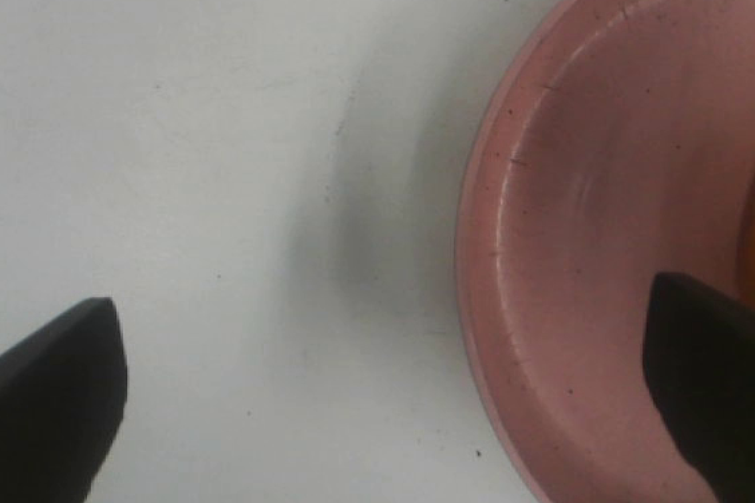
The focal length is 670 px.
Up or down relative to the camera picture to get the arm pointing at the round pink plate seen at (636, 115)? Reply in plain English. Up.
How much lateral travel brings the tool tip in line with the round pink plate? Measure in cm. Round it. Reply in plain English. Close to 8 cm right.
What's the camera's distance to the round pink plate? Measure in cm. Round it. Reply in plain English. Estimated at 21 cm.
